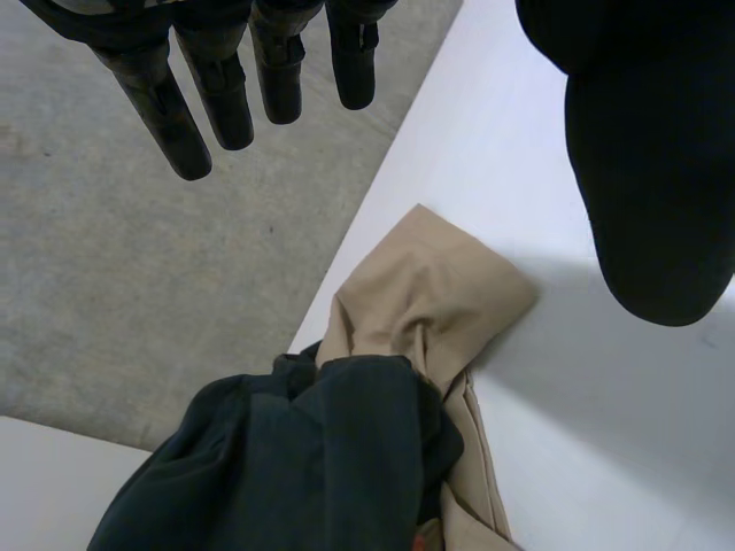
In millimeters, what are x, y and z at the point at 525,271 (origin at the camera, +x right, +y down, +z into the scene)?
(103, -5, 296)

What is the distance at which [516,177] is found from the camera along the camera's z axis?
1.147 ft

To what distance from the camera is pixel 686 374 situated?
0.621 feet

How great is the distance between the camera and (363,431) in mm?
227

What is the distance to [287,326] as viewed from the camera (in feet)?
2.21

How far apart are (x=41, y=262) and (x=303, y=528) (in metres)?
0.50

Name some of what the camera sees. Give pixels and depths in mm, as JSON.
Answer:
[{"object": "beige cloth", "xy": [425, 287], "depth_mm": 337}]

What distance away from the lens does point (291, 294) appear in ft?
2.18

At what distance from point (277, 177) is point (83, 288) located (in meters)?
0.29

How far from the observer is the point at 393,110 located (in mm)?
656

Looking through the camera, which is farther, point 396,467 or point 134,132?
point 134,132

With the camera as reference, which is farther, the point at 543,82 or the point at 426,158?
the point at 426,158

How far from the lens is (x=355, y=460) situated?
214 mm

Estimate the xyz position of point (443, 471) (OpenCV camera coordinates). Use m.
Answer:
(0.044, 0.113, 0.263)

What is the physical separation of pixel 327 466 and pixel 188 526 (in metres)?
0.12

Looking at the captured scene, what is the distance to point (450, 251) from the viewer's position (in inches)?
14.04

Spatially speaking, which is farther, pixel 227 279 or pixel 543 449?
pixel 227 279

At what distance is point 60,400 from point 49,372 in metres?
0.04
